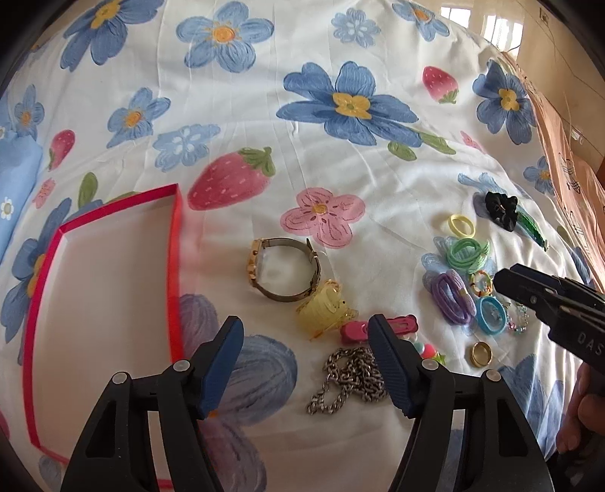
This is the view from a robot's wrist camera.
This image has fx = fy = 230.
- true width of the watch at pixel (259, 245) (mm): 59
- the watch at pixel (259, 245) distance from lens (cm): 19.2
